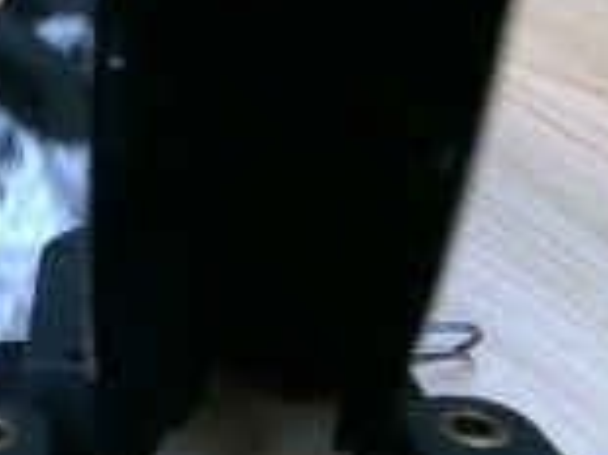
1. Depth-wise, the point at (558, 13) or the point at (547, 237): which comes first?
the point at (547, 237)
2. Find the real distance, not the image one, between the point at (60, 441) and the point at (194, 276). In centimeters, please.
about 3.3 centimeters
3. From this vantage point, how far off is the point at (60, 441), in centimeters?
about 7.5 centimeters
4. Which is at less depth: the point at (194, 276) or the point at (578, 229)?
the point at (194, 276)
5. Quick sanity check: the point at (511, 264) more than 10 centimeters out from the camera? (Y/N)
Y
